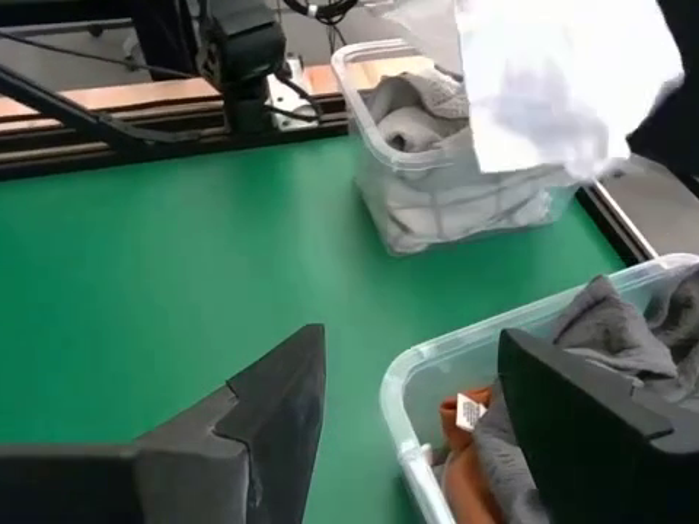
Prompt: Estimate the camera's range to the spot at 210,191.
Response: About 22.1 inches

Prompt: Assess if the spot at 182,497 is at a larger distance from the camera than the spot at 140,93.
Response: No

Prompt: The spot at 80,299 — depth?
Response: About 18.3 inches

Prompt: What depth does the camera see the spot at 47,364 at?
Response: About 16.6 inches

